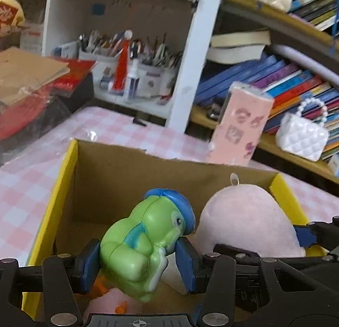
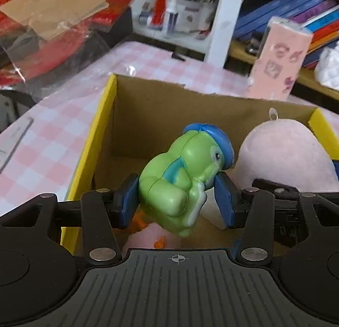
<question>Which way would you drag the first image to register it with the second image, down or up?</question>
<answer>up</answer>
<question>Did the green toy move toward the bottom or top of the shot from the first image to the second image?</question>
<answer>top</answer>
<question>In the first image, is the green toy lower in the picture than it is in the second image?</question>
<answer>yes</answer>
